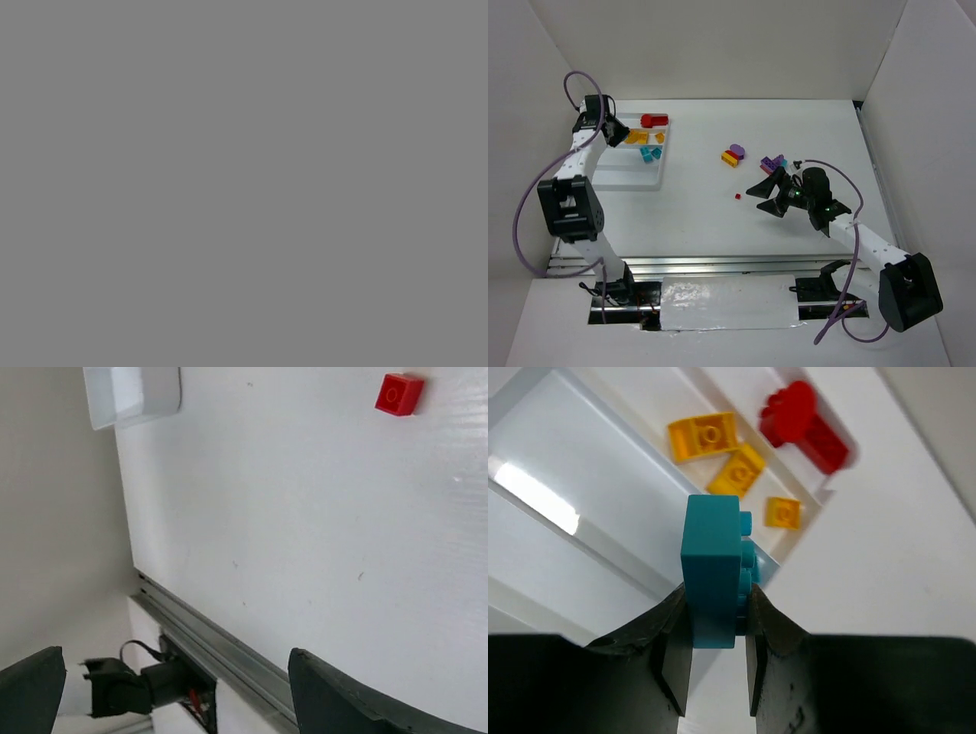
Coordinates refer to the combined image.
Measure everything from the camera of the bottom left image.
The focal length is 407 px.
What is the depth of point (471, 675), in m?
0.202
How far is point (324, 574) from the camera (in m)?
0.287
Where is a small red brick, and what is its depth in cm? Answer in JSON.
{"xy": [399, 393], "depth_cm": 19.5}
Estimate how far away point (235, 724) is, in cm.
47.8
